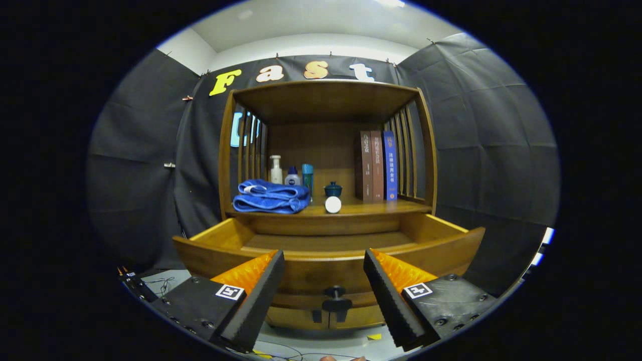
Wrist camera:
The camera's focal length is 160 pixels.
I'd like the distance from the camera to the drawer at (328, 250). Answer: Along the camera's viewing axis, the drawer at (328, 250) is 38.3 centimetres out.
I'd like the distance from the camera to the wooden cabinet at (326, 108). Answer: Along the camera's viewing axis, the wooden cabinet at (326, 108) is 51.5 centimetres out.
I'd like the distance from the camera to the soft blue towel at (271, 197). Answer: Along the camera's viewing axis, the soft blue towel at (271, 197) is 37.2 centimetres out.
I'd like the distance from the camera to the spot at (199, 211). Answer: Along the camera's viewing axis, the spot at (199, 211) is 95.9 centimetres out.
